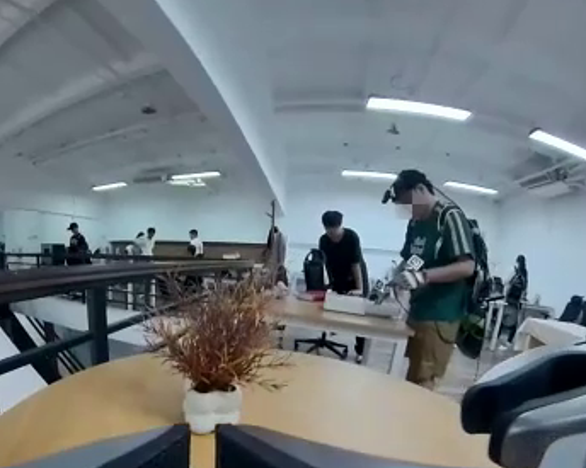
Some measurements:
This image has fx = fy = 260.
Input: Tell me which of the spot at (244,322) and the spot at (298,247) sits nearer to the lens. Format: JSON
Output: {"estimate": "spot at (244,322)"}
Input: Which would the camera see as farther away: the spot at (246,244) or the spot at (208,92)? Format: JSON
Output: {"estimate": "spot at (246,244)"}
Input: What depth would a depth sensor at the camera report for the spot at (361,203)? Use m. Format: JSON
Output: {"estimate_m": 6.66}
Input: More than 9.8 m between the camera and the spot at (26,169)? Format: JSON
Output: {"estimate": false}
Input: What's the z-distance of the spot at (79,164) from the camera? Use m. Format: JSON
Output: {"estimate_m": 5.19}
